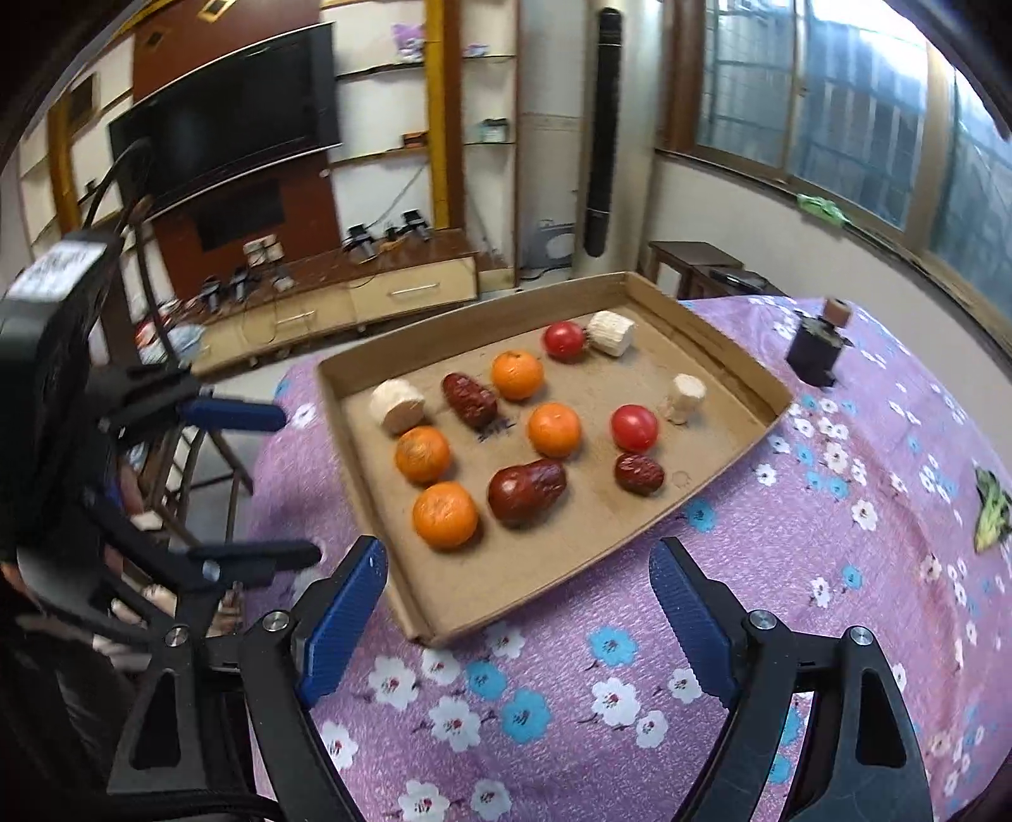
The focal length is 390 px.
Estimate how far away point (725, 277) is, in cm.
115.9
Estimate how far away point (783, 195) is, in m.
1.008
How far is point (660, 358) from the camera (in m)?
0.315
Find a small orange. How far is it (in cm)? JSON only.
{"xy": [444, 515], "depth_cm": 18.6}
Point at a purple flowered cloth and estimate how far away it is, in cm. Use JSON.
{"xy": [574, 709], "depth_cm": 14.6}
